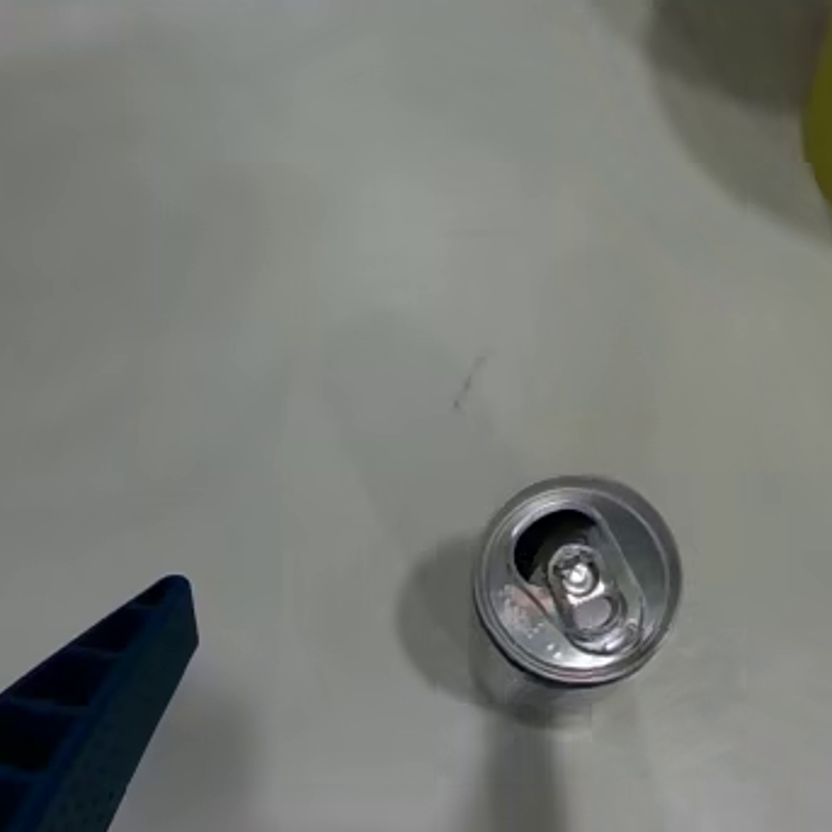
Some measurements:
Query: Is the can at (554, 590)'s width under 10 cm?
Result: Yep
